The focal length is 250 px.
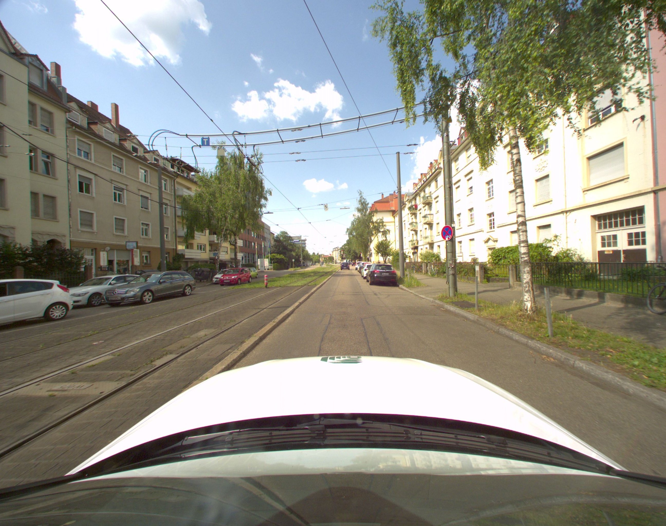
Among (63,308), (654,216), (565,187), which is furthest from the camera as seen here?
(565,187)

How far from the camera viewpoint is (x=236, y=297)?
11526mm

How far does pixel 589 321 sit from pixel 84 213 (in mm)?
33826

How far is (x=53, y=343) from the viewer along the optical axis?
533cm

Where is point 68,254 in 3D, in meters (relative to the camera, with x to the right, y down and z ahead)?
(-17.26, -0.47, 16.01)

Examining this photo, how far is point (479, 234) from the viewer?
25.0 m

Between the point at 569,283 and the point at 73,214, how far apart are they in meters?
34.4

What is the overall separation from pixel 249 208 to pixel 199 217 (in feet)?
16.2

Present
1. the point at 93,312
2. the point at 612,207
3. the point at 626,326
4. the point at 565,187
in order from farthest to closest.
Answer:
the point at 565,187, the point at 612,207, the point at 93,312, the point at 626,326

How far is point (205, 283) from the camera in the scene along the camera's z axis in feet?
79.1

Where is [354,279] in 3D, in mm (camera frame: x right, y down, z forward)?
(1400, 1507, 21051)

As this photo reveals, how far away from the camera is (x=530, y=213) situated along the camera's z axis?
18.0 m

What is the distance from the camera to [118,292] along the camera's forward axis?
35.5ft

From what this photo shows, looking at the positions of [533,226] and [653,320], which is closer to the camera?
[653,320]

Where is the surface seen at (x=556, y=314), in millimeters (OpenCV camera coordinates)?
(4960, 1190, 5656)

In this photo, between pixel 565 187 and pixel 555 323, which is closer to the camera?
pixel 555 323

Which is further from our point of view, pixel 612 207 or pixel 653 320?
pixel 612 207

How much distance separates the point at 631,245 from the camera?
1344cm

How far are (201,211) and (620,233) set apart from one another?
3031 cm

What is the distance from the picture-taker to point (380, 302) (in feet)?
31.0

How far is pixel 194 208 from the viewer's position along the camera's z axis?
24.0 metres

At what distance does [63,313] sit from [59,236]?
60.4 ft

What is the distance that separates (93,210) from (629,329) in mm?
34542
